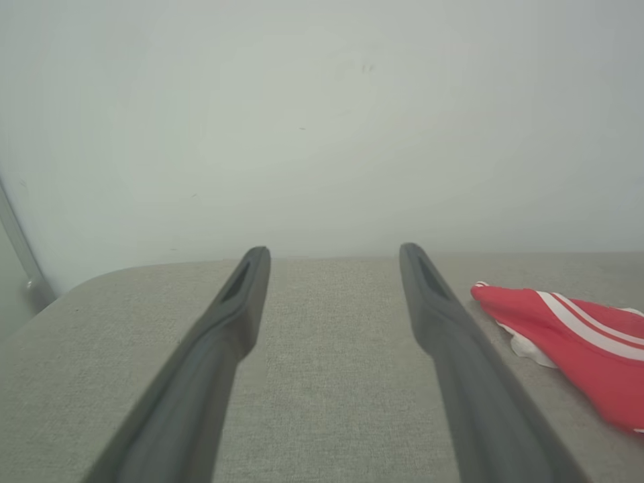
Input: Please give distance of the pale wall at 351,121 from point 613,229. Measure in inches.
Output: 23.0
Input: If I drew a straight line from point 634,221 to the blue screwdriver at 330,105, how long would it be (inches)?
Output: no blue screwdriver in this image
